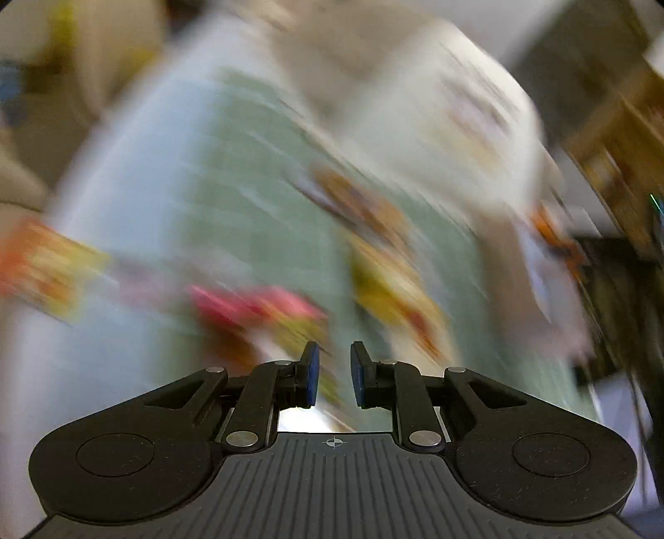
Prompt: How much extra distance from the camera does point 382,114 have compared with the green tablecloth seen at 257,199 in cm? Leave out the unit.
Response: 9.5

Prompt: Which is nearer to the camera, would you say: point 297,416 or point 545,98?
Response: point 297,416

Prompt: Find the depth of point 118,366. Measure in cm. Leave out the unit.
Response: 15.6

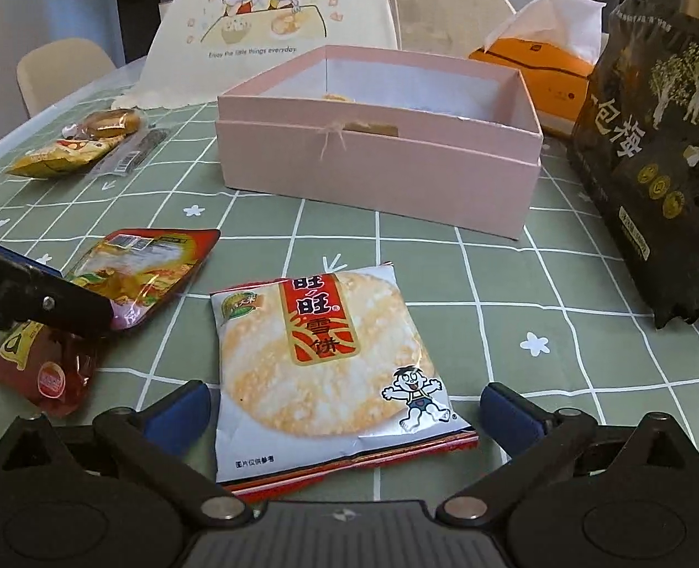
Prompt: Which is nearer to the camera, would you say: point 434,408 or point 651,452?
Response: point 651,452

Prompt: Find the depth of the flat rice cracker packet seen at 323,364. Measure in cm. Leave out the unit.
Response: 14.3

